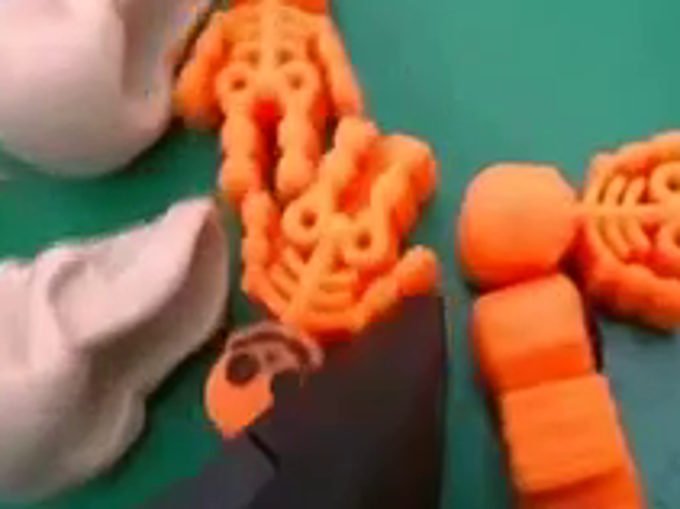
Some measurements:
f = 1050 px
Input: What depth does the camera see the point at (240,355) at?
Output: The estimated depth of the point at (240,355) from the camera is 105 millimeters.
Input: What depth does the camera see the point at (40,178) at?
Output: The estimated depth of the point at (40,178) from the camera is 124 millimeters.
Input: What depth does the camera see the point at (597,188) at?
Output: The estimated depth of the point at (597,188) from the camera is 107 millimeters.
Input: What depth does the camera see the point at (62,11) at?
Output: The estimated depth of the point at (62,11) from the camera is 108 millimeters.
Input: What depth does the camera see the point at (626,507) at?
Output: The estimated depth of the point at (626,507) from the camera is 96 millimeters.
